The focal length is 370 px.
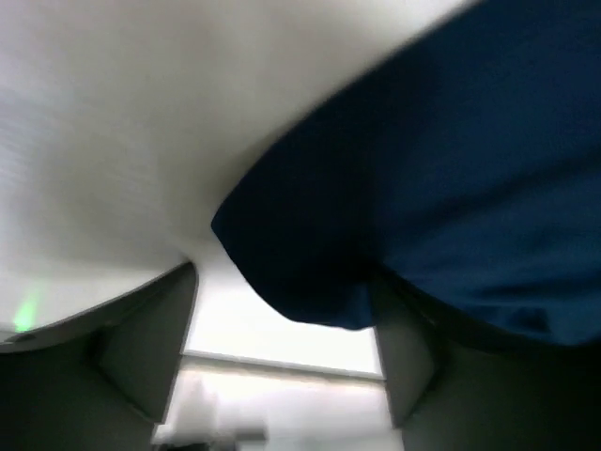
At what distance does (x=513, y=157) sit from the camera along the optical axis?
99 millimetres

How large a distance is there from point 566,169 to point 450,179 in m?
0.032

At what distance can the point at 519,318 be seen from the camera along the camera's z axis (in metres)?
0.195

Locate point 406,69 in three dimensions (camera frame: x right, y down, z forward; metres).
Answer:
(0.023, -0.033, 0.075)

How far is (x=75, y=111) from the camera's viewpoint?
80 mm

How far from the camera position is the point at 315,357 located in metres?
0.293

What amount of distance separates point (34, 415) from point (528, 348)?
0.276 ft

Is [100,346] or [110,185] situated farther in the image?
[110,185]

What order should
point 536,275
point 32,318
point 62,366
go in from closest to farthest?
point 62,366, point 536,275, point 32,318

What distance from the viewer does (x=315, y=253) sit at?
13.4cm

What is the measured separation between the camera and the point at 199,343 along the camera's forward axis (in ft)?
0.794

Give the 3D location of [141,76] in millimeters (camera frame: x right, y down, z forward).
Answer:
(-31, -31, 73)

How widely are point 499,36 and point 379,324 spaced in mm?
91

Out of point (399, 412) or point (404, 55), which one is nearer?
point (404, 55)

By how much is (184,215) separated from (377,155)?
0.061 m

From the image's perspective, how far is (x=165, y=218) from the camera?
11.6cm

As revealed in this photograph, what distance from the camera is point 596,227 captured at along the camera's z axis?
12.8 cm

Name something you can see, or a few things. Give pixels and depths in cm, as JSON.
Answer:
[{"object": "shorts", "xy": [451, 169], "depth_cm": 10.2}]
